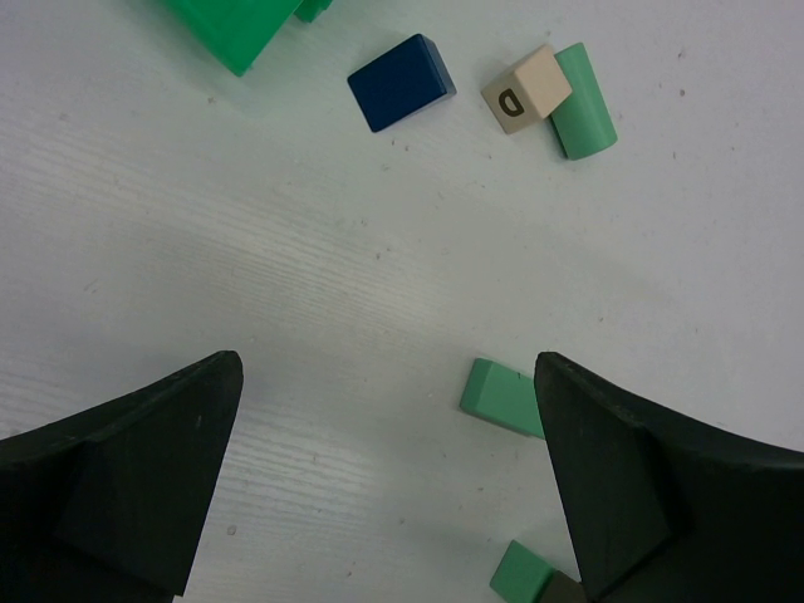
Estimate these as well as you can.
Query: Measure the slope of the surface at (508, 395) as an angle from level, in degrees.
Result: 1
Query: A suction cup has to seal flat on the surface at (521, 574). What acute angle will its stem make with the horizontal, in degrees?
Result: 5
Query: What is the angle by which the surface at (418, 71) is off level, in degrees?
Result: 43
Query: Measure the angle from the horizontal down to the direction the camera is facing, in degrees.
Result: 63
